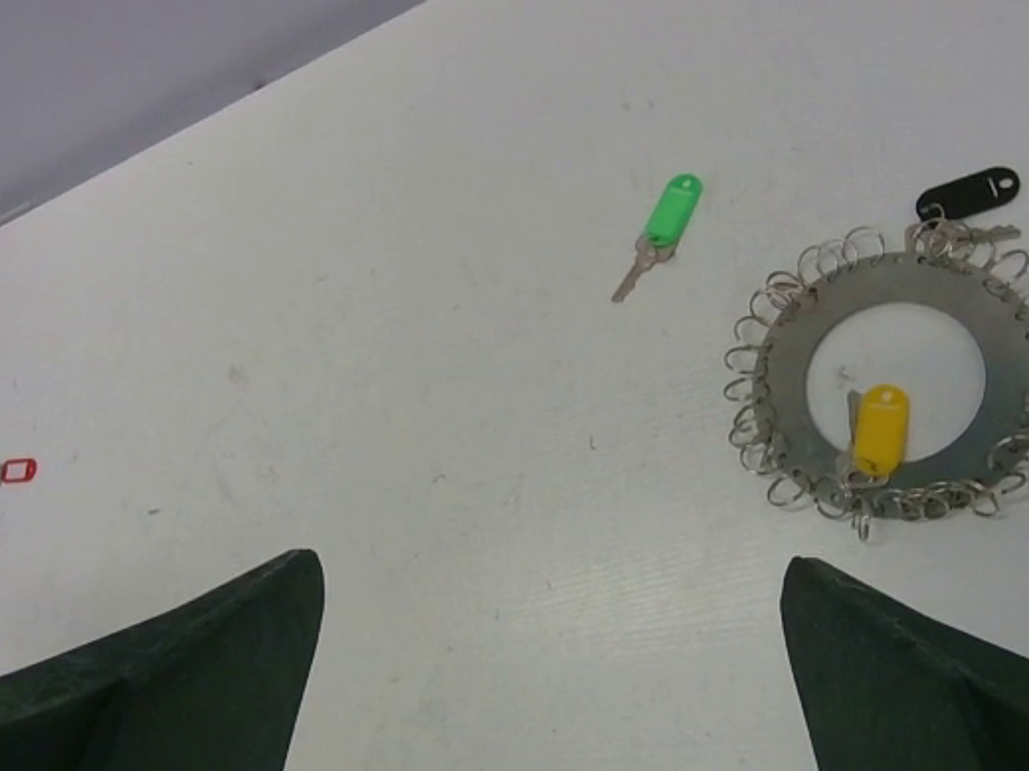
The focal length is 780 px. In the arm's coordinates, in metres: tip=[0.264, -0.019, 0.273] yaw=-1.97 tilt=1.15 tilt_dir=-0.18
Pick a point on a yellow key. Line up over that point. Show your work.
Yellow key: pixel (879, 429)
Going straight down, the gripper lands at: (796, 626)
Offset right in the image ≈ 0.047 m
Offset up in the image ≈ 0.096 m
Image right, in the arm's axes = (cos(yaw), sin(yaw)) = (cos(-1.97), sin(-1.97)) = (-0.389, -0.921)
Image up, in the arm's axes = (-sin(yaw), cos(yaw)) = (0.921, -0.389)
Move = offset right × image right + offset up × image up = 0.047 × (-0.389, -0.921) + 0.096 × (0.921, -0.389) = (0.070, -0.081) m
New position = tip + move = (0.264, -0.019) + (0.070, -0.081) = (0.334, -0.100) m
Distance to move = √(0.070² + (-0.081)²) = 0.107 m
Lined up before moving (within 0.02 m)? 0.107 ≥ 0.02, so no
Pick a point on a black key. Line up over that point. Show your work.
Black key: pixel (972, 196)
Going straight down, the gripper lands at: (796, 626)
Offset right in the image ≈ 0.103 m
Offset up in the image ≈ 0.214 m
Image right, in the arm's axes = (cos(yaw), sin(yaw)) = (cos(-1.97), sin(-1.97)) = (-0.389, -0.921)
Image up, in the arm's axes = (-sin(yaw), cos(yaw)) = (0.921, -0.389)
Move = offset right × image right + offset up × image up = 0.103 × (-0.389, -0.921) + 0.214 × (0.921, -0.389) = (0.157, -0.178) m
New position = tip + move = (0.264, -0.019) + (0.157, -0.178) = (0.421, -0.197) m
Distance to move = √(0.157² + (-0.178)²) = 0.237 m
Lined up before moving (within 0.02 m)? 0.237 ≥ 0.02, so no
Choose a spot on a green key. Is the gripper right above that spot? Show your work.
Green key: pixel (673, 212)
Going straight down, the gripper lands at: (796, 626)
Offset right in the image ≈ -0.055 m
Offset up in the image ≈ 0.243 m
Image right, in the arm's axes = (cos(yaw), sin(yaw)) = (cos(-1.97), sin(-1.97)) = (-0.389, -0.921)
Image up, in the arm's axes = (-sin(yaw), cos(yaw)) = (0.921, -0.389)
Move = offset right × image right + offset up × image up = -0.055 × (-0.389, -0.921) + 0.243 × (0.921, -0.389) = (0.245, -0.044) m
New position = tip + move = (0.264, -0.019) + (0.245, -0.044) = (0.509, -0.063) m
Distance to move = √(0.245² + (-0.044)²) = 0.249 m
Lined up (within 0.02 m)? 0.249 ≥ 0.02, so no
